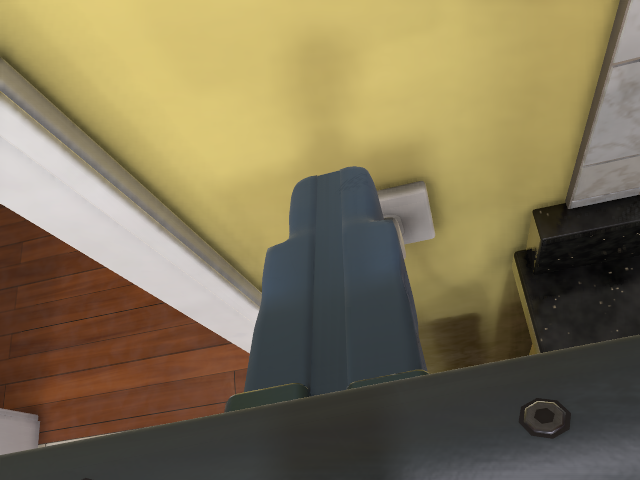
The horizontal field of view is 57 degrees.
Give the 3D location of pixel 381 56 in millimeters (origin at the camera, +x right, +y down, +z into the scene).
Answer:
(29, -88, 281)

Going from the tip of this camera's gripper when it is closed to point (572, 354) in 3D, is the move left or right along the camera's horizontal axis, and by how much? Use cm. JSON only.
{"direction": "right", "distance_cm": 2.2}

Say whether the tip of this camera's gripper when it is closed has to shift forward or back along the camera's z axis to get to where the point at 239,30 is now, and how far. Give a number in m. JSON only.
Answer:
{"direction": "forward", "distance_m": 0.104}

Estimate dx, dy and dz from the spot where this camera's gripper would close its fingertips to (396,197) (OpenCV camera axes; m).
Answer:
(0.046, -0.019, 0.240)

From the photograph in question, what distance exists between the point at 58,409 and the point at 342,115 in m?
1.564

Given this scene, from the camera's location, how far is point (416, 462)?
0.057 m

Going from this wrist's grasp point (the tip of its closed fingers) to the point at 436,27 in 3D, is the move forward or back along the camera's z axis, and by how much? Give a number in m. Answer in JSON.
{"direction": "forward", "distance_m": 0.115}

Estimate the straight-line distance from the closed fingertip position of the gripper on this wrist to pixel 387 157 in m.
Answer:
0.218

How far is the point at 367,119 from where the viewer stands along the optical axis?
1.066 feet

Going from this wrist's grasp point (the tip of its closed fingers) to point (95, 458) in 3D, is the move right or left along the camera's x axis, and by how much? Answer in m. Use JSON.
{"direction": "left", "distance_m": 0.031}

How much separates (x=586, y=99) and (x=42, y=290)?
176.0 centimetres

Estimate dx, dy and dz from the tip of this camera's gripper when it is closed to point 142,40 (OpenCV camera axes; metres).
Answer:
(-0.082, -0.078, 0.103)

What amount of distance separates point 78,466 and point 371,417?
0.035 metres

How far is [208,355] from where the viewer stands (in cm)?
155.0

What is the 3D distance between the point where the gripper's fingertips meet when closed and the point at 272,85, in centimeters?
15.7

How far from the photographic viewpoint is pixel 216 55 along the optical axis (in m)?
0.268

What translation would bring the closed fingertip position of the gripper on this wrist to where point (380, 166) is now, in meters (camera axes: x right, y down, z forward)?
(0.033, -0.037, 0.219)

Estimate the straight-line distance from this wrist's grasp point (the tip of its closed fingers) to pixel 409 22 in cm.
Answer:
14.6

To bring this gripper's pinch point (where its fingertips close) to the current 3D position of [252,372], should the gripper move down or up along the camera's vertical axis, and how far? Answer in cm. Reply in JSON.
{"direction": "down", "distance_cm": 3.0}

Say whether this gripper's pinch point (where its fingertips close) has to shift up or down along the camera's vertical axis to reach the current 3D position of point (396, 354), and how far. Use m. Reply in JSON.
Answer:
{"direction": "down", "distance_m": 0.026}
